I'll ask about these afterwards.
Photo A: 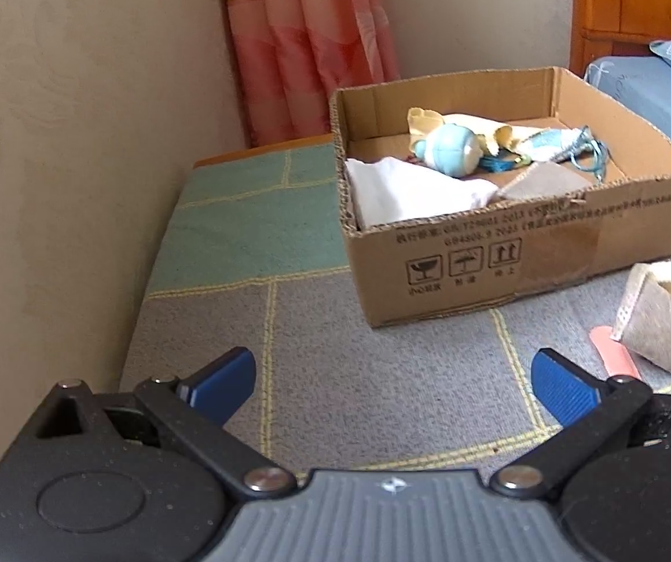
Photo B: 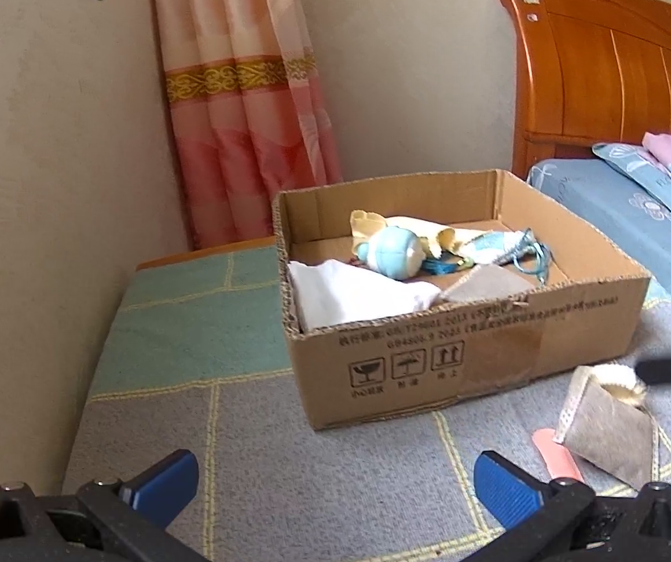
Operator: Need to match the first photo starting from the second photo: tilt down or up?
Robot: down
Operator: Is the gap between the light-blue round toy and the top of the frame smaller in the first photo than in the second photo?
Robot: yes
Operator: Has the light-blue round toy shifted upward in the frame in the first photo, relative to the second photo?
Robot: yes
